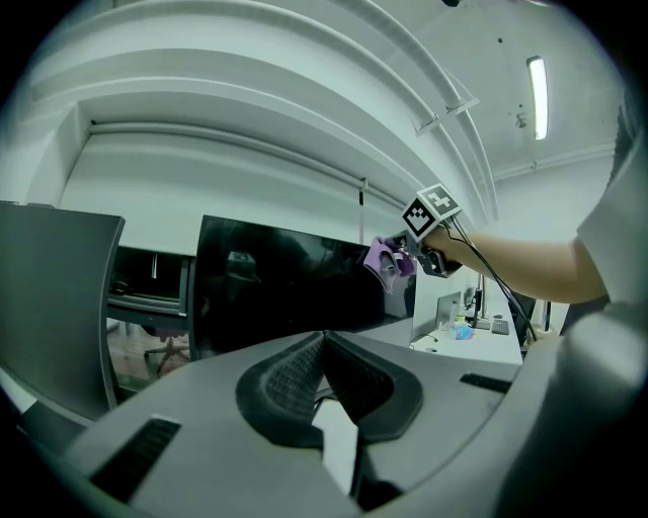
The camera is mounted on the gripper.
What's the depth to pixel (372, 263)? Report lengths in centimeters. -> Depth: 37.7 cm.
What's the depth to pixel (200, 197)? Report lengths in centimeters. -> Depth: 52.4 cm.
What's the depth to pixel (441, 337)? Report lengths in centimeters. -> Depth: 84.5 cm.
What's the depth to pixel (244, 264)? Report lengths in centimeters. -> Depth: 24.1 cm.
What's the depth to pixel (377, 336)? Report lengths in centimeters. -> Depth: 39.9 cm.
